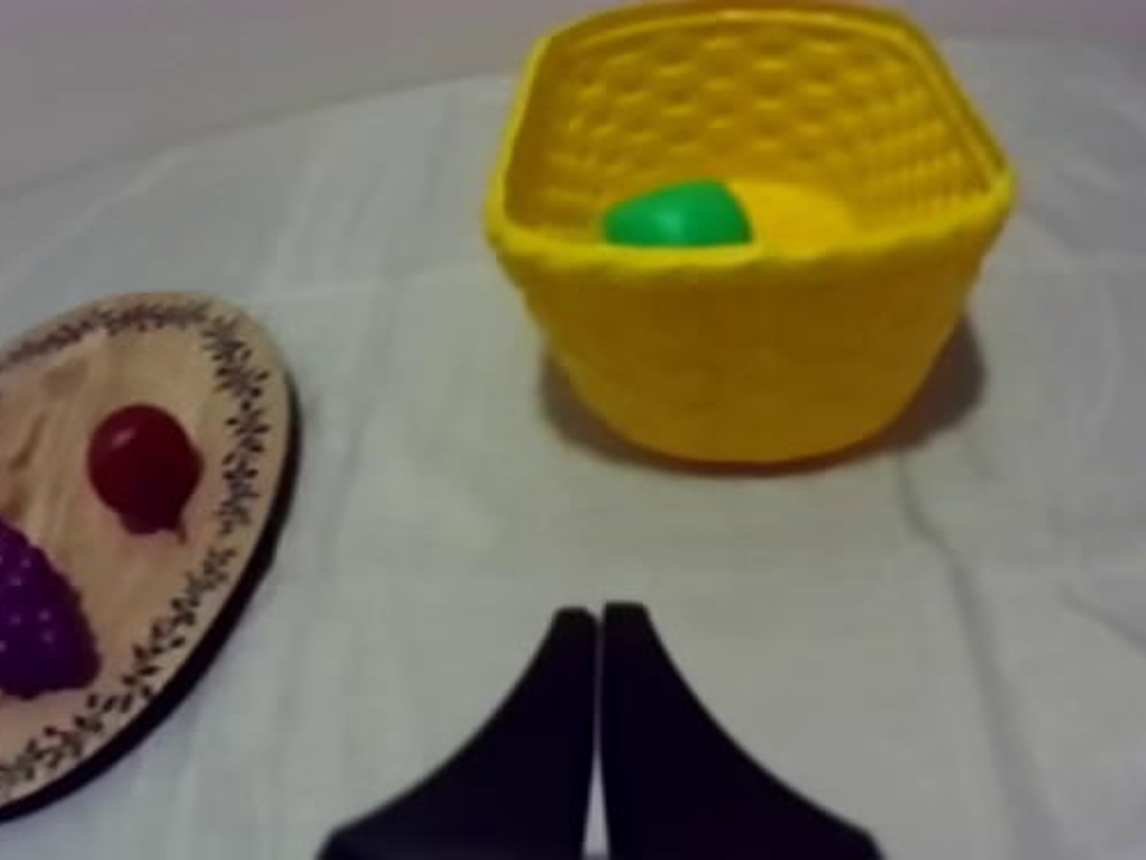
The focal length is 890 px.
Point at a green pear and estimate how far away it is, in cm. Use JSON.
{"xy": [678, 216], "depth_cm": 35.4}
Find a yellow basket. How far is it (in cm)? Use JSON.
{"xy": [753, 344], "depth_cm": 27.2}
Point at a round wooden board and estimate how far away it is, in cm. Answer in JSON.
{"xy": [42, 412], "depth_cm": 39.5}
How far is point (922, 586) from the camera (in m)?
0.289
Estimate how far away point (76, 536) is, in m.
0.337
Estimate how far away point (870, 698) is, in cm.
26.4
